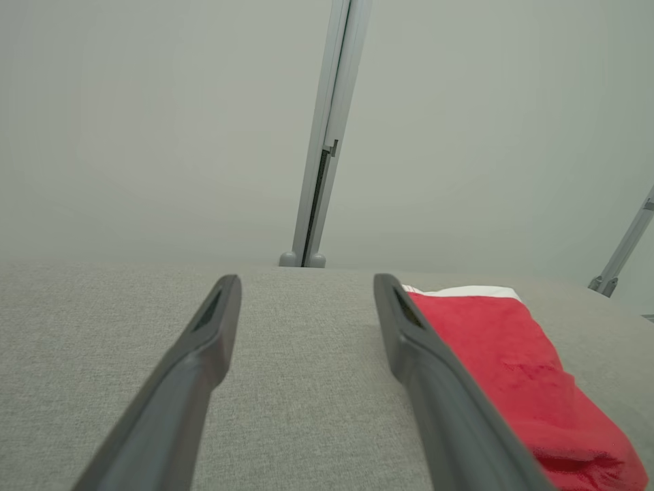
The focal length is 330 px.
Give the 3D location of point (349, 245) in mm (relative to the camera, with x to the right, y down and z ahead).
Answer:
(54, 1, 810)

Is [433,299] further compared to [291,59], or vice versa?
[291,59]

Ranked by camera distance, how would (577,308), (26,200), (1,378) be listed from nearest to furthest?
(1,378) < (577,308) < (26,200)

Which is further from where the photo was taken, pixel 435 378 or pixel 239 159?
pixel 239 159

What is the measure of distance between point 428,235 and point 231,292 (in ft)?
2.66

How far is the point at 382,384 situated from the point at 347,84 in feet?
1.88

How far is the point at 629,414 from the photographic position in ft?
0.94

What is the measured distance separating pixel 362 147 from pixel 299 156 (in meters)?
0.13

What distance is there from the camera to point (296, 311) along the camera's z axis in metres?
0.34

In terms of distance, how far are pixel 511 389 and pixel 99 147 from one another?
691mm

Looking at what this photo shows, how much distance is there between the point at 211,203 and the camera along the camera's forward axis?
67.6cm

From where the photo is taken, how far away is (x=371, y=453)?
209mm

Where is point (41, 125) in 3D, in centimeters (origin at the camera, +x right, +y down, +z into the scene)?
(-47.9, -20.3, 53.6)

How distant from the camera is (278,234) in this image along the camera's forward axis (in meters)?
0.75

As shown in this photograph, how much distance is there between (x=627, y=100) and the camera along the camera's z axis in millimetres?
830

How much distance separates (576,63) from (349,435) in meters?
0.93

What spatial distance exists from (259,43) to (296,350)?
0.54 metres

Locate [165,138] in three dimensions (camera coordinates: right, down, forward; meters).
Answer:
(-0.293, -0.194, 0.603)

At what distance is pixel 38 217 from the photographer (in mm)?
593

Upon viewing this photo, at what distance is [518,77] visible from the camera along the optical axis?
73.4 centimetres

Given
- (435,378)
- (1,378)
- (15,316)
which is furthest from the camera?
(15,316)

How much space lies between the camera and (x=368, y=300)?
1.291 feet
